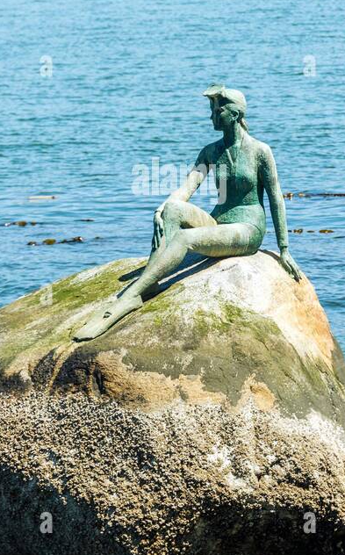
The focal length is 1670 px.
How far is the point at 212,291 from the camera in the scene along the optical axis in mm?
13166

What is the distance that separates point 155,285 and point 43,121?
24086 mm

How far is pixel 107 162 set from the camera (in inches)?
1281

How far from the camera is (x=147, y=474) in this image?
1233 cm

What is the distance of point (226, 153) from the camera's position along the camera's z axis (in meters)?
14.1

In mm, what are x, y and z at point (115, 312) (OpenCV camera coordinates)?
(-446, 270, 13034)

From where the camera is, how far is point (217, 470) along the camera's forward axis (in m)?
12.3

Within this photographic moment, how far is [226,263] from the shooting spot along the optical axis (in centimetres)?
1358

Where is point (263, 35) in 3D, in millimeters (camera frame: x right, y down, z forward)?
(2672, -7077, 48562)

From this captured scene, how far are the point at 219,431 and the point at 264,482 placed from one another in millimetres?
506

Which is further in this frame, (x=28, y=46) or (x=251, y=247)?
(x=28, y=46)

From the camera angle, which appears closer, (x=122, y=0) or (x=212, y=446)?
(x=212, y=446)

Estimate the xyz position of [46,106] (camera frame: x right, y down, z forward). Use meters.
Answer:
(-2.95, -4.01, 39.03)

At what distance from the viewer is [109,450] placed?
40.8 feet

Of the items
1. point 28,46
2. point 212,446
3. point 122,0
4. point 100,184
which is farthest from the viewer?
point 122,0

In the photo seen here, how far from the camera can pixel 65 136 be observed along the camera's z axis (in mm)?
35274

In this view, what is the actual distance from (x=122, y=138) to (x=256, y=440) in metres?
22.8

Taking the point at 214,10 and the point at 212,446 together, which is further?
the point at 214,10

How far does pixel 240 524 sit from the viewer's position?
493 inches

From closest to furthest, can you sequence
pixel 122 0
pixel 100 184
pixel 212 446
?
pixel 212 446 → pixel 100 184 → pixel 122 0

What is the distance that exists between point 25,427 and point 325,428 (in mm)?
2280

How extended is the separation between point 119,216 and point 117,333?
593 inches

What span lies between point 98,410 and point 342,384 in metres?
2.12
